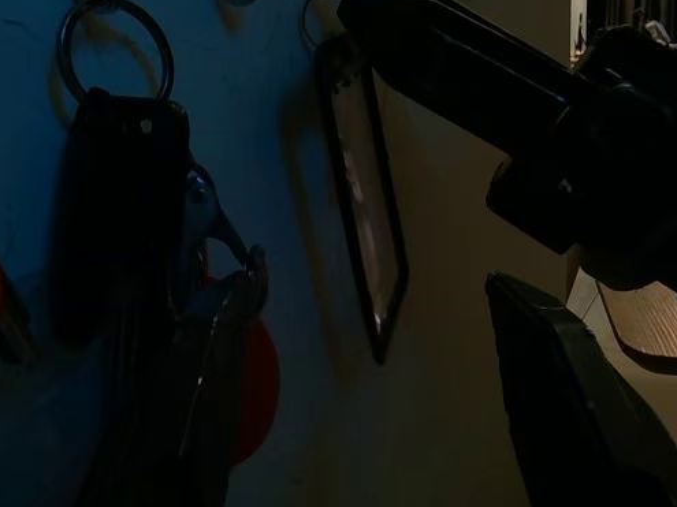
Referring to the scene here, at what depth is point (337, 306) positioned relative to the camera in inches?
7.74

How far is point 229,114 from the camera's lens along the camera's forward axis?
0.141m

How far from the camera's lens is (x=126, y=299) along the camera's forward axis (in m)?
0.110

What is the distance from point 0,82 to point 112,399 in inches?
2.62

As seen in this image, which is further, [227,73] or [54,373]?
[227,73]

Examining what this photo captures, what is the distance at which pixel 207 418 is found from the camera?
0.077 metres

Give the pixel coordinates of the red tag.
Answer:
(249,390)

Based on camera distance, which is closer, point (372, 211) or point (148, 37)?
point (148, 37)

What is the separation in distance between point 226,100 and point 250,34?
0.065ft

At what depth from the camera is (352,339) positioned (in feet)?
0.675

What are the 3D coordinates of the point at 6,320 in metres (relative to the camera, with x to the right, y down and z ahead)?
(-0.055, 0.011, 0.090)

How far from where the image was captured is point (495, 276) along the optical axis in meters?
0.110

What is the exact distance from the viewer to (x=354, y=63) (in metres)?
0.179

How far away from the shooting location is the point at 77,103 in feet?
0.339

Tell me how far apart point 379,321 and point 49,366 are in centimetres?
13.0

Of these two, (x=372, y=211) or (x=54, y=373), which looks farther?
(x=372, y=211)

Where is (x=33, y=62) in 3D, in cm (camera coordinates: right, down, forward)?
(-5.5, -3.5, 9.5)

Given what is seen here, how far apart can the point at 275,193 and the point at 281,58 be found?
0.129ft
